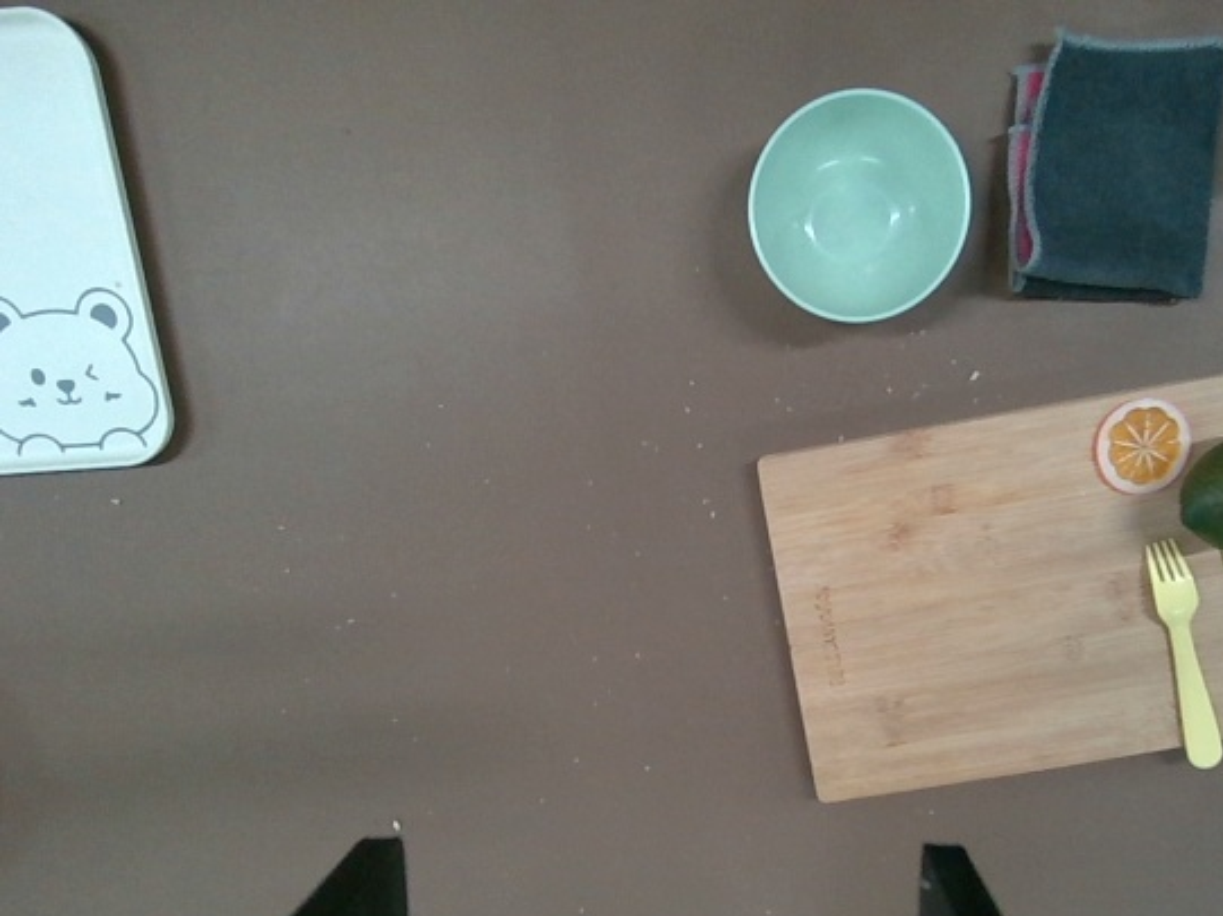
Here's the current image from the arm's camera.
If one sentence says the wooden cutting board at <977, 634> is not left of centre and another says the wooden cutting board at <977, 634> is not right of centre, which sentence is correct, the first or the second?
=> the first
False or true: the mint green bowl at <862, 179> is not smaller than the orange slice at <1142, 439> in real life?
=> true
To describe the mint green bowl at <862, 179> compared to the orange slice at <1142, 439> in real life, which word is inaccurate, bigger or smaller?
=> smaller
